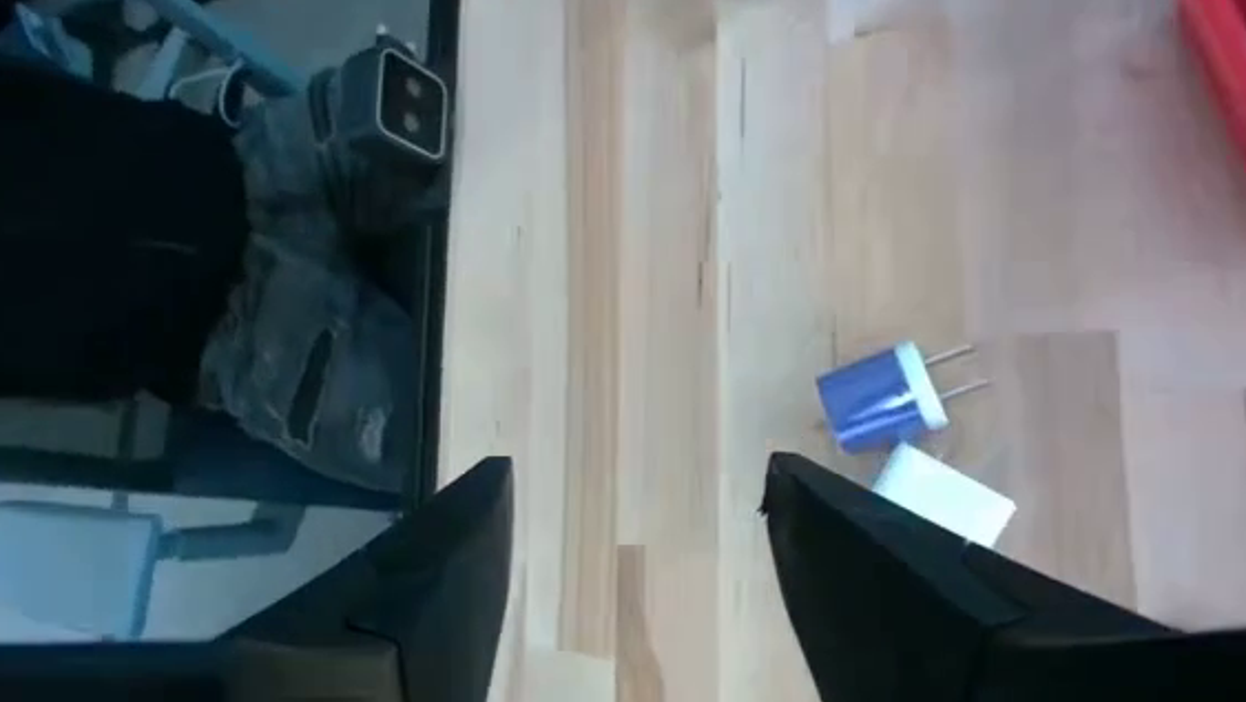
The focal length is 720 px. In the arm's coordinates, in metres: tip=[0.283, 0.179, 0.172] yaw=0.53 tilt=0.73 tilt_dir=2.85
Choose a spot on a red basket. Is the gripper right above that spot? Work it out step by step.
Red basket: pixel (1224, 14)
Where the gripper would land: (875, 493)
Offset right in the image ≈ 0.102 m
Offset up in the image ≈ 0.125 m
Image right, in the arm's axes = (cos(yaw), sin(yaw)) = (cos(0.53), sin(0.53)) = (0.863, 0.506)
Image up, in the arm's axes = (-sin(yaw), cos(yaw)) = (-0.506, 0.863)
Move = offset right × image right + offset up × image up = 0.102 × (0.863, 0.506) + 0.125 × (-0.506, 0.863) = (0.025, 0.159) m
Target = tip + move = (0.283, 0.179) + (0.025, 0.159) = (0.308, 0.338) m
Distance to move = √(0.025² + 0.159²) = 0.161 m
Lined up (within 0.02 m)? 0.161 ≥ 0.02, so no
